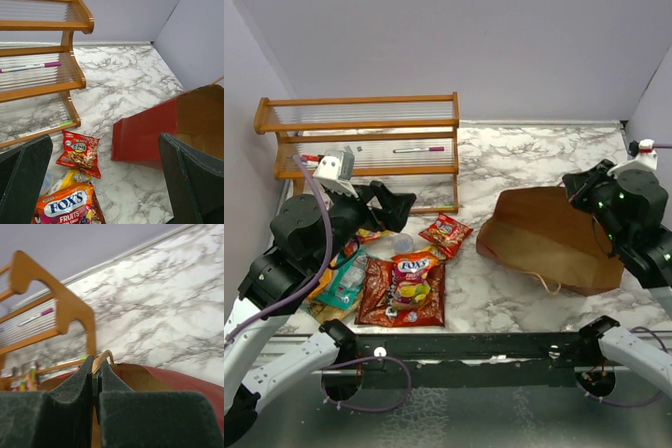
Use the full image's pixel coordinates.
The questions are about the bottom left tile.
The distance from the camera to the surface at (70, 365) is 57.9 cm.
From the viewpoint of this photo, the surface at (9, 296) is 37.1 cm away.
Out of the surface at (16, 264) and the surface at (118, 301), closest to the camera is the surface at (16, 264).
